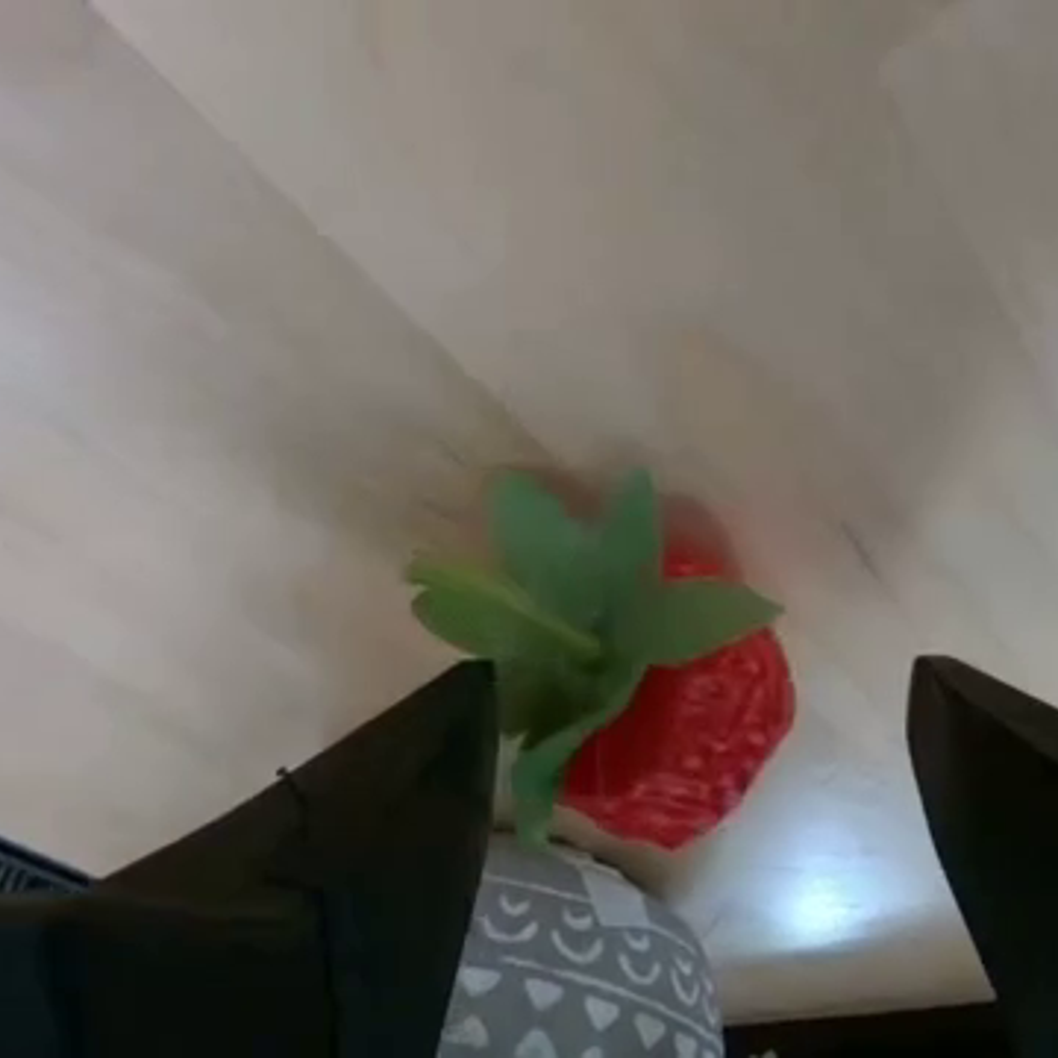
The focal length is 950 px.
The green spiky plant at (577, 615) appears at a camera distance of 114 millimetres.
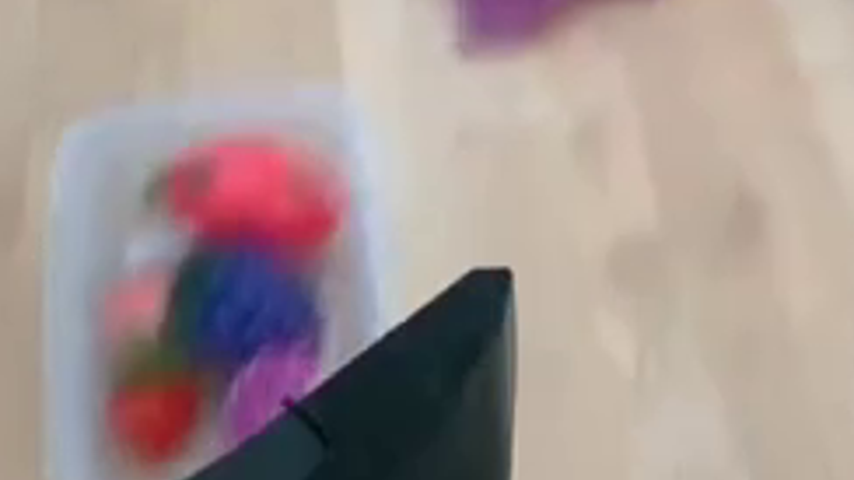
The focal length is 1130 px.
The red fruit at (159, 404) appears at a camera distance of 412 millimetres.
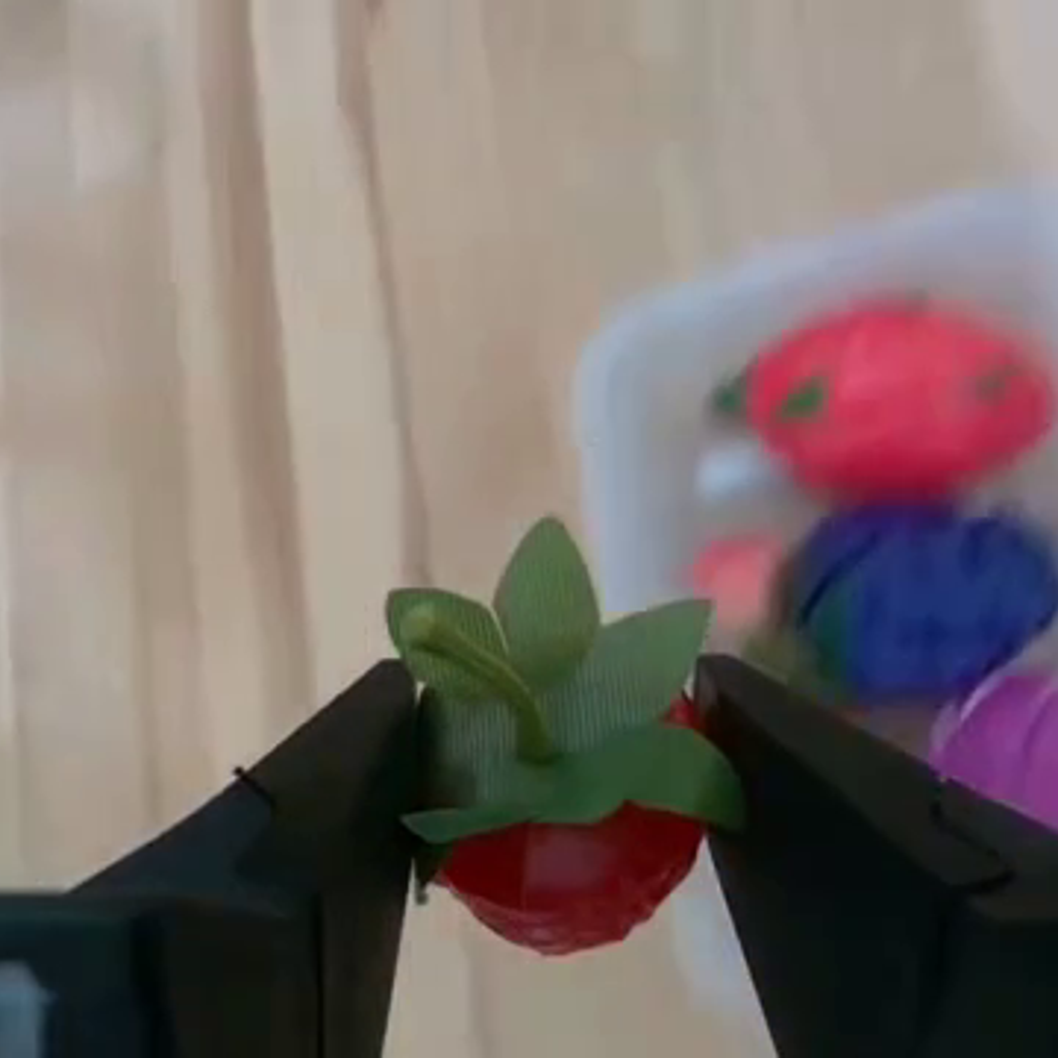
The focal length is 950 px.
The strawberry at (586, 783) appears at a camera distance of 86 millimetres.
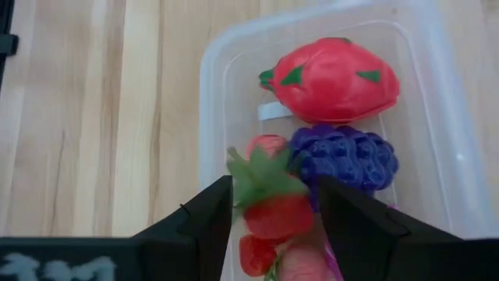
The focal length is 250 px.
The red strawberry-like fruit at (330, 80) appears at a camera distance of 129 millimetres.
